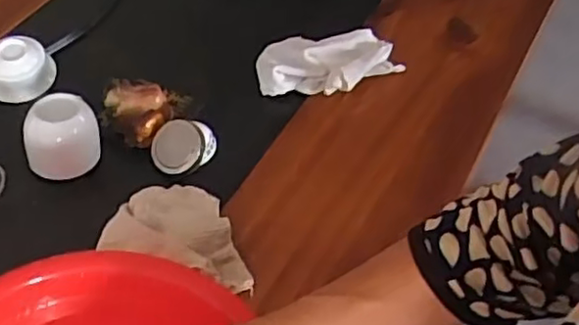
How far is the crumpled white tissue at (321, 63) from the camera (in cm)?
74.0
